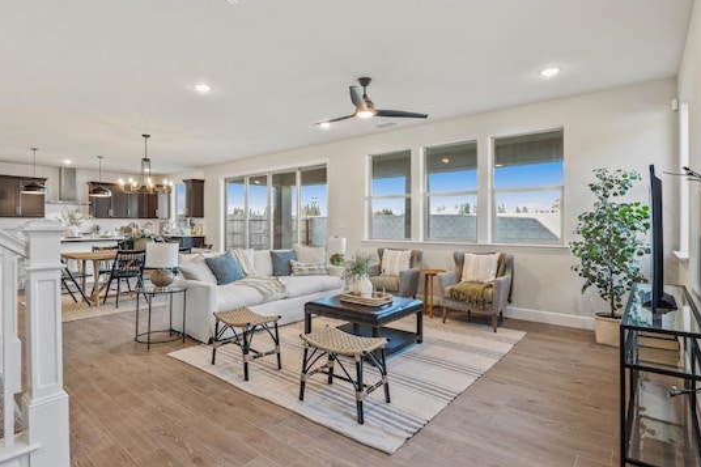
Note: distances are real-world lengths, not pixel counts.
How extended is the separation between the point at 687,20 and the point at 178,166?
9.96 m

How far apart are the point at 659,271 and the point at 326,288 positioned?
3.74m

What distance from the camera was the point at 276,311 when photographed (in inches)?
185

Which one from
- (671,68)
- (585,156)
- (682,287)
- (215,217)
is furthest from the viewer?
(215,217)

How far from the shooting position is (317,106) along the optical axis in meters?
5.11

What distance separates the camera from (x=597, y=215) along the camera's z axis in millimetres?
4283

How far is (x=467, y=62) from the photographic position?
3778 millimetres

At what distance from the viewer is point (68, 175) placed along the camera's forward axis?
385 inches

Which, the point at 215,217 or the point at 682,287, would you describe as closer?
the point at 682,287

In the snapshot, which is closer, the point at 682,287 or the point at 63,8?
the point at 63,8

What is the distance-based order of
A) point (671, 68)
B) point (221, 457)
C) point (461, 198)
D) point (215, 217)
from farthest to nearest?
point (215, 217) → point (461, 198) → point (671, 68) → point (221, 457)

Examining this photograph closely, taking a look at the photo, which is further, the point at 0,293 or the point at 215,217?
the point at 215,217

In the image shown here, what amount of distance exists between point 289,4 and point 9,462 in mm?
3037

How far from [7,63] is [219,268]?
2.82 metres

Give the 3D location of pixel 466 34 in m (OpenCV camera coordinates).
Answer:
(0.93, -1.60, 3.22)

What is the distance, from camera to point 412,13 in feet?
9.42

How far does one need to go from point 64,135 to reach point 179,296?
4202 millimetres

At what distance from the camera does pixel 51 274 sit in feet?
6.29

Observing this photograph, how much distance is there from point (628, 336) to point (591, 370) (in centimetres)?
154

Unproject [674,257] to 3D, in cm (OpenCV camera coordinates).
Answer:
(332, 24, 428)

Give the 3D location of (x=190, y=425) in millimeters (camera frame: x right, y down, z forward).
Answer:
(-1010, 1205, 2472)

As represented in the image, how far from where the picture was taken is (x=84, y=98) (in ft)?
14.9

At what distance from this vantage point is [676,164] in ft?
14.2
